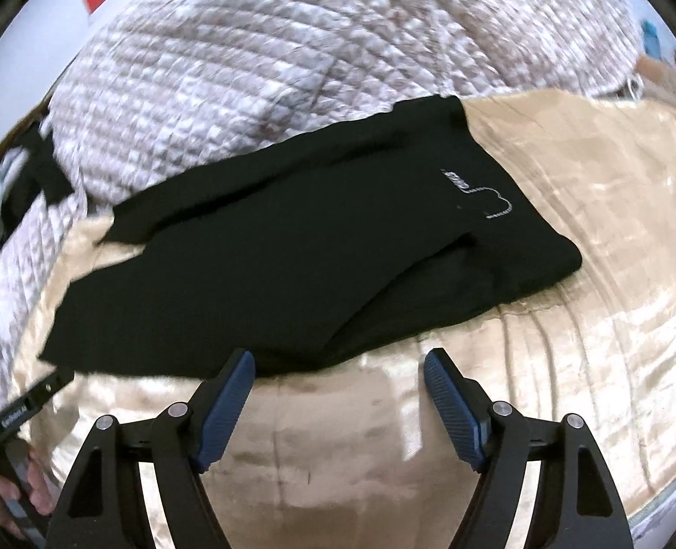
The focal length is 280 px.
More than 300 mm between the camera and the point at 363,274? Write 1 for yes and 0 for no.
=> 0
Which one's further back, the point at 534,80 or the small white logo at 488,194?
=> point at 534,80
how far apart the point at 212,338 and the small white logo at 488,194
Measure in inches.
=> 7.7
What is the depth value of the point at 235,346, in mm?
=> 139
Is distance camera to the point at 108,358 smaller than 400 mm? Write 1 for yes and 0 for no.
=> 1
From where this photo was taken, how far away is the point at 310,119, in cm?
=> 39.3
